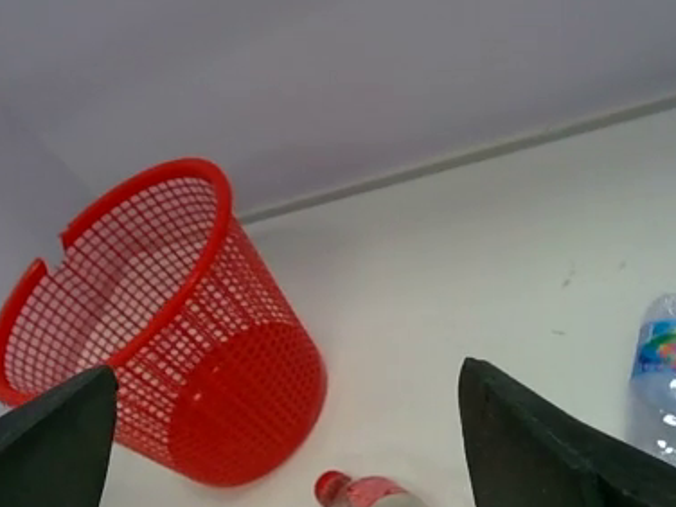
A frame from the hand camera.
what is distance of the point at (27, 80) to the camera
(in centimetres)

approx. 90.0 centimetres

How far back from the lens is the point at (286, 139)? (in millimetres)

approx. 878 millimetres

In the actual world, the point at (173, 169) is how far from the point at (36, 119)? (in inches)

approx. 16.6 inches

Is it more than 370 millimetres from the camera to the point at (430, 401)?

yes

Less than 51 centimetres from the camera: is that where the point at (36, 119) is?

no

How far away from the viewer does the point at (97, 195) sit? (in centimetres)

approx. 103.3 centimetres

